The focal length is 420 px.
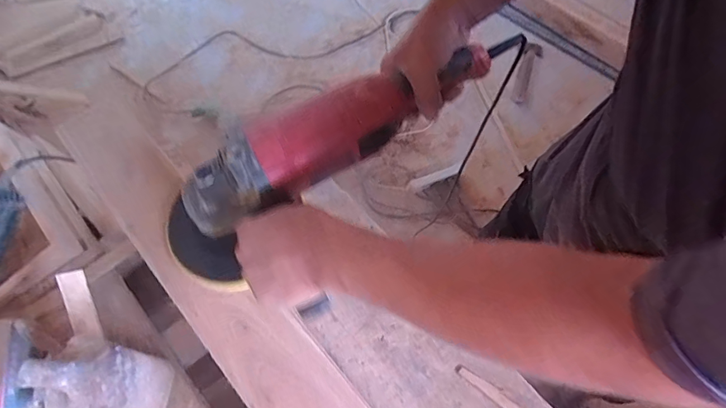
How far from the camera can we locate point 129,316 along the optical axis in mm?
662

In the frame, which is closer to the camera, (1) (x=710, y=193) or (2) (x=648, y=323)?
(2) (x=648, y=323)

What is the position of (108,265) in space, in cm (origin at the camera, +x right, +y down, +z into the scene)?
(-41.9, 10.3, 68.3)

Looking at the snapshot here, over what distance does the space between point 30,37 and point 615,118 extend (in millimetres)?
2245

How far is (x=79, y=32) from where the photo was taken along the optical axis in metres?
1.853

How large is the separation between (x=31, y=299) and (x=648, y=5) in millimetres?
861

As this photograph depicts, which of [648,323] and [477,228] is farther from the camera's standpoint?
[477,228]

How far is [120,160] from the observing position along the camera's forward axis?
599mm

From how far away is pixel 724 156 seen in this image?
9.33 inches

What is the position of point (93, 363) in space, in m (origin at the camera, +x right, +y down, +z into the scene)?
(-0.281, 0.166, 0.427)

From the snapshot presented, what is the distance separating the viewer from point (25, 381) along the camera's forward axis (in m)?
0.394

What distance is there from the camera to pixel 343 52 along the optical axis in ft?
6.118

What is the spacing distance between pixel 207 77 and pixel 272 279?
5.423 feet

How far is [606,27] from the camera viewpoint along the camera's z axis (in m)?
1.710

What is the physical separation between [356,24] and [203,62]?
2.253ft

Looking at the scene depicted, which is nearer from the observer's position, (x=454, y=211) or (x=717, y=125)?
(x=717, y=125)

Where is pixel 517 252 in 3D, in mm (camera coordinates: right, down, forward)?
(108, 34, 294)

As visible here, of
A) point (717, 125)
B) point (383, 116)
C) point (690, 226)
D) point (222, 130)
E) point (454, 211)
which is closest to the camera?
point (717, 125)

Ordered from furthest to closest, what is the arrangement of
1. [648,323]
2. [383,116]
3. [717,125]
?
1. [383,116]
2. [717,125]
3. [648,323]

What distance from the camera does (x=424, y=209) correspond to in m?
1.550

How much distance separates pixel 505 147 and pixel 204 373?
4.127 feet

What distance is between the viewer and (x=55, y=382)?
1.296 feet
